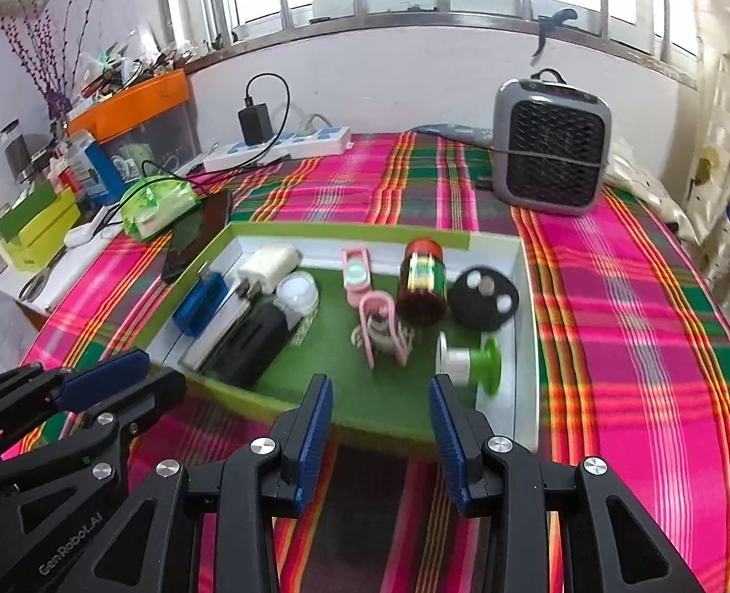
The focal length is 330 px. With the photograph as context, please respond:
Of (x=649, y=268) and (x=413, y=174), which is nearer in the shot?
(x=649, y=268)

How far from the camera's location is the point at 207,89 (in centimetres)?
52.8

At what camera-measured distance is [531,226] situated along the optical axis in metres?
0.274

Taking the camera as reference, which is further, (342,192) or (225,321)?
(342,192)

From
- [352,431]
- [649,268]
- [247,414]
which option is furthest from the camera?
[649,268]

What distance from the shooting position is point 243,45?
1.500 ft

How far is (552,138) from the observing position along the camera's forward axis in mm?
231

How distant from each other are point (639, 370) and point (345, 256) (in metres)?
0.222

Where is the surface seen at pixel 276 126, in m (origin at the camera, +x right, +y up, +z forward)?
(-0.177, 0.337, 0.566)

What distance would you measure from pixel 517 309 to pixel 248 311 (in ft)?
0.600

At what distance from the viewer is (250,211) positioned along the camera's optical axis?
1.130 feet

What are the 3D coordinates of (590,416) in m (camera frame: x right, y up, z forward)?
(0.127, -0.067, 0.142)

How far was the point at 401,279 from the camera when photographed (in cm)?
20.0

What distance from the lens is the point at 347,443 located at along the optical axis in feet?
0.492

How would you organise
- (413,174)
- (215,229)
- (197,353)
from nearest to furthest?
(197,353), (215,229), (413,174)

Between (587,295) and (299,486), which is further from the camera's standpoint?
(587,295)

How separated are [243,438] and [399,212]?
0.795 ft

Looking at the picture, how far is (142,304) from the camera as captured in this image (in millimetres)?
261

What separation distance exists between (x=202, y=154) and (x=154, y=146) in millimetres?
141

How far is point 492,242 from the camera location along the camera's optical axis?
0.691 ft

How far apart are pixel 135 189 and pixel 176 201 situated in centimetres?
10.0

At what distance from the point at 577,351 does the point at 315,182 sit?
1.099 feet

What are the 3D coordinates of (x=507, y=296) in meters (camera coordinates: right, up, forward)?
(0.087, 0.000, 0.186)
